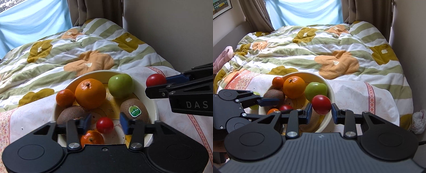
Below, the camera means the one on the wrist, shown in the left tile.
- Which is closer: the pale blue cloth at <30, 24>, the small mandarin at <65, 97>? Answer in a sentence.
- Pretty sure it's the small mandarin.
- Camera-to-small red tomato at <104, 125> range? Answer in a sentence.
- The camera is 16.9 centimeters from the small red tomato at <104, 125>.
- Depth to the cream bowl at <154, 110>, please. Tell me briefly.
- 18.1 centimeters.
